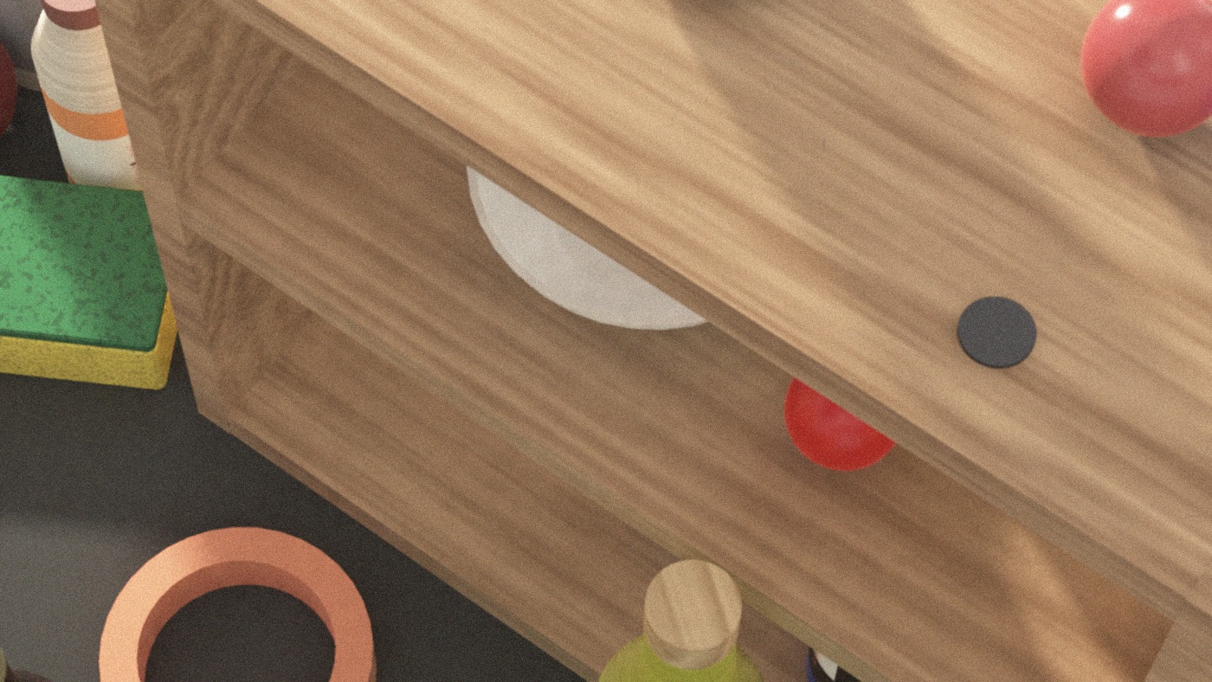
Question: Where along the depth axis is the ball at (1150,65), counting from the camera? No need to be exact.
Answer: 78cm

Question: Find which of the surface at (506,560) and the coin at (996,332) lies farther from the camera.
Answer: the surface at (506,560)

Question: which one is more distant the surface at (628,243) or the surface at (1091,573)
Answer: the surface at (1091,573)

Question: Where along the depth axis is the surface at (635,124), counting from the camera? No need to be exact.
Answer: 82cm

